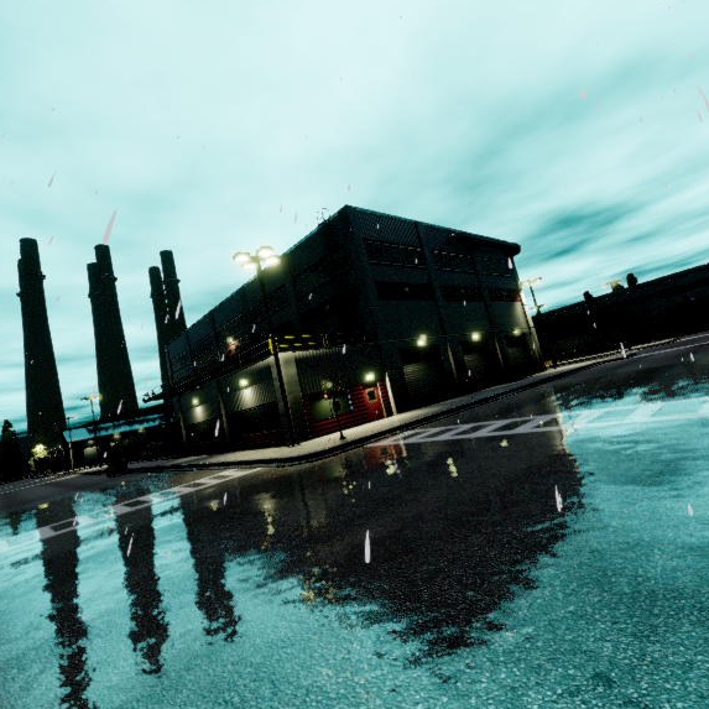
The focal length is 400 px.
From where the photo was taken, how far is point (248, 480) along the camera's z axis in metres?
13.4

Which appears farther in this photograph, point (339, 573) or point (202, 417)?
point (202, 417)

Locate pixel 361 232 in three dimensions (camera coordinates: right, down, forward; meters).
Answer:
(0.46, -8.89, 28.43)

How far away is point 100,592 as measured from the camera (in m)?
5.71

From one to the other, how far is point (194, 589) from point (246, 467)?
40.5ft

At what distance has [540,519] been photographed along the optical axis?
501cm

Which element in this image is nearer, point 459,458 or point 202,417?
point 459,458

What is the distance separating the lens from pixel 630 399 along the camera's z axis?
13.0 meters

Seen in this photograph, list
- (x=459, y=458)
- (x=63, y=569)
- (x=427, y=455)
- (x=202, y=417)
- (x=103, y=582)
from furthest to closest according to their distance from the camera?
(x=202, y=417), (x=427, y=455), (x=459, y=458), (x=63, y=569), (x=103, y=582)

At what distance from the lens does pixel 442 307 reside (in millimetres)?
32721

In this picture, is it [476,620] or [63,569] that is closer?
[476,620]

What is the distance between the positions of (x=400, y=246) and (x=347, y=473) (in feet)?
77.9

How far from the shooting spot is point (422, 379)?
2968 centimetres

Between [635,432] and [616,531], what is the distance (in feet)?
16.8

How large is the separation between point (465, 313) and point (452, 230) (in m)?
8.28

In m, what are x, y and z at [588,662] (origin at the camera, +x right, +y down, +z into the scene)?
(1.46, 1.93, 2.61)

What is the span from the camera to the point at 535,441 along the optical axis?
31.9ft

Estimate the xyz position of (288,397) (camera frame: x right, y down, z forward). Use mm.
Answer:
(-3512, 2262, 20826)

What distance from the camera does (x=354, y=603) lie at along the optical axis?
392 centimetres

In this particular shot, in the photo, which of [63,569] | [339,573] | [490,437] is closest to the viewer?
[339,573]

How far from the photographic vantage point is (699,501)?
4.57m

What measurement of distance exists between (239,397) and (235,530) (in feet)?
59.8

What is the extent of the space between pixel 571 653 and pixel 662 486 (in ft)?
11.6
